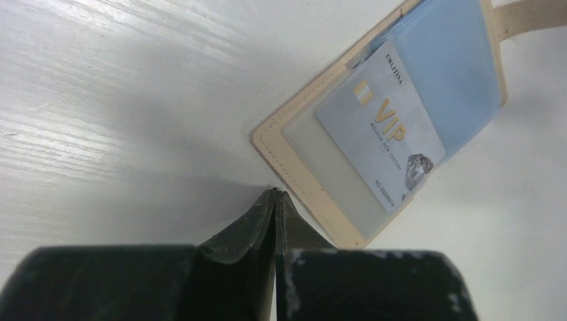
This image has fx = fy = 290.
The point at (348,89) appears at a camera distance of 152 mm.
Out of the point at (85,196) and the point at (412,17), the one further from the camera is the point at (412,17).
The distance from the camera to the point at (522,233) is 284 mm.
Seen from the camera, of the point at (438,183) and the point at (325,36) the further one is the point at (438,183).
The scene depth at the point at (212,25) is 117 mm.
Measured in 3D, the distance from the point at (325,36) to the point at (348,89) is 29 mm.
